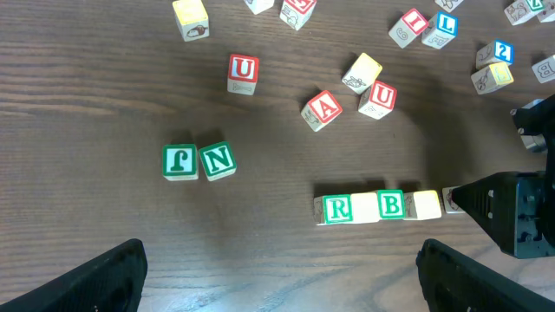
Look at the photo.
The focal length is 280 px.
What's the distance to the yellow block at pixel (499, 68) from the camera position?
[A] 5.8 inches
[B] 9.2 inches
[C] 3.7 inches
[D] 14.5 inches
D

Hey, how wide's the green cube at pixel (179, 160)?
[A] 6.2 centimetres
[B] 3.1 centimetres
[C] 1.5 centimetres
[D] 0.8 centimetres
B

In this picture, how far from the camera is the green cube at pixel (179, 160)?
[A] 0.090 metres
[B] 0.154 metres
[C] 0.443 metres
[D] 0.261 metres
D

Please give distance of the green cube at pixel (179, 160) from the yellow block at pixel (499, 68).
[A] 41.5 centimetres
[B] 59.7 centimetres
A

